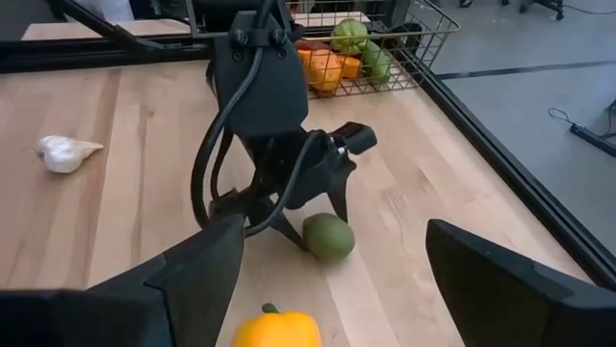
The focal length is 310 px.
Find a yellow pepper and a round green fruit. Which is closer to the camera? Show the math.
Yellow pepper: pixel (287, 329), depth ≈ 23.5 cm
Round green fruit: pixel (328, 232), depth ≈ 32.8 cm
Comparison: 23.5 < 32.8
Closer: yellow pepper
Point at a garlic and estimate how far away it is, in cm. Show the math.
Pixel: (63, 152)
Edges: (65, 173), (72, 139)
Size in the image = √((72 - 65)² + (173 - 139)²) = 35 px
Real size ≈ 4.3 cm
Depth = focal length × real size / size in the image = 310 × 4.3 / 35 = 38.1 cm
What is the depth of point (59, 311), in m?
0.036
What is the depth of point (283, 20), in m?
0.251
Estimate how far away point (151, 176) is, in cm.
40.5
